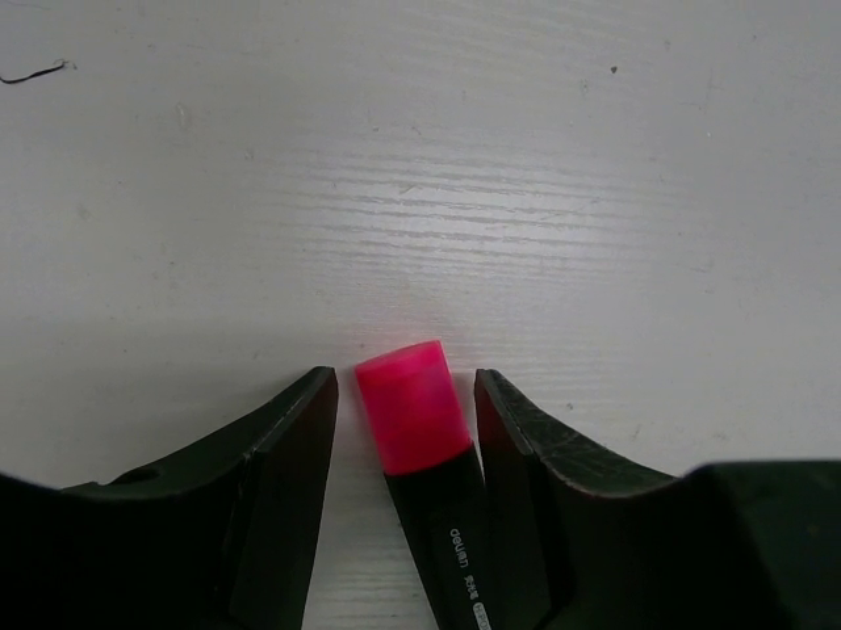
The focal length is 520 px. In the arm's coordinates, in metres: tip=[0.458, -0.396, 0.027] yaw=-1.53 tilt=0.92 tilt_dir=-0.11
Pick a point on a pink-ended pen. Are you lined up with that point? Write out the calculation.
Pink-ended pen: at (415, 419)
Spot straight below the gripper: (404, 378)
Error right in the picture ≈ 0.003 m
Error up in the picture ≈ -0.011 m
Picture right, in the arm's axes = (cos(yaw), sin(yaw)) = (cos(-1.53), sin(-1.53)) = (0.041, -0.999)
Picture up, in the arm's axes = (-sin(yaw), cos(yaw)) = (0.999, 0.041)
Move = error right * picture right + error up * picture up = 0.003 * (0.041, -0.999) + (-0.011) * (0.999, 0.041) = (-0.011, -0.003) m
New position = tip + move = (0.458, -0.396) + (-0.011, -0.003) = (0.447, -0.399) m
Length of the move = sqrt((-0.011)^2 + (-0.003)^2) = 0.011 m
Lined up (within 0.02 m)? 0.011 < 0.02, so yes
